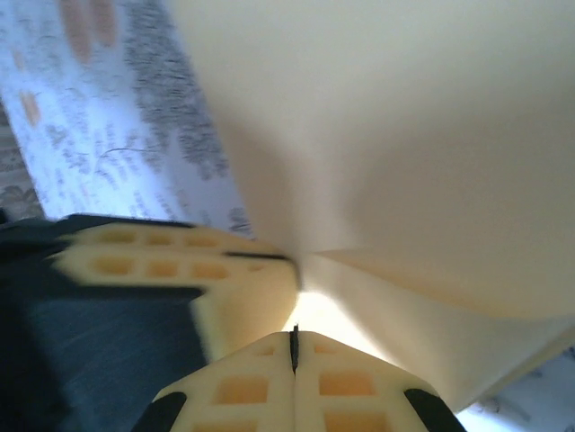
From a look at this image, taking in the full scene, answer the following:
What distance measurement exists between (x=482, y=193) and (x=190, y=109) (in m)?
0.10

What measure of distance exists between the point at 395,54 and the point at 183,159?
3.94 inches

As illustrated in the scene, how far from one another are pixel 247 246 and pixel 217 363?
46mm

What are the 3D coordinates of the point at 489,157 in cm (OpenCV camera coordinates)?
(3.6, -1.0, 6.2)

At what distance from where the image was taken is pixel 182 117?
13.4 centimetres

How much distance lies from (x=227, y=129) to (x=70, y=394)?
8.3 centimetres

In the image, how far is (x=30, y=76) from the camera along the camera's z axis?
0.29 metres

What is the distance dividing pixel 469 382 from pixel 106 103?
0.20 meters

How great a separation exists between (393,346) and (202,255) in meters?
0.06

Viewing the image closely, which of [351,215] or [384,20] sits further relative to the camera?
[351,215]

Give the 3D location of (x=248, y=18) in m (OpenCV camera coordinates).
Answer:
(-0.011, -0.052, 0.093)

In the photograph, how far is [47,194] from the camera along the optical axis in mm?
429

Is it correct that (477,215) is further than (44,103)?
No

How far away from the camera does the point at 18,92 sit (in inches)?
13.68

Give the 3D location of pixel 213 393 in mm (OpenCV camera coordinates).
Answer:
(-14, 32, 63)

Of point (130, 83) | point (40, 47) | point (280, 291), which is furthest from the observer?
point (40, 47)

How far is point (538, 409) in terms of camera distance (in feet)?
0.23

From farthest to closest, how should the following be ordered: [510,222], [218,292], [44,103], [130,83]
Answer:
[44,103] > [130,83] > [218,292] > [510,222]

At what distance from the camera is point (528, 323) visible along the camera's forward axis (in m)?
0.07

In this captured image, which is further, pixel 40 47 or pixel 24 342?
pixel 40 47

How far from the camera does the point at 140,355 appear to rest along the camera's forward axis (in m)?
0.08

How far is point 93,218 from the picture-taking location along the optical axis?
111mm

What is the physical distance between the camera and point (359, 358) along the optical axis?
7.5 centimetres
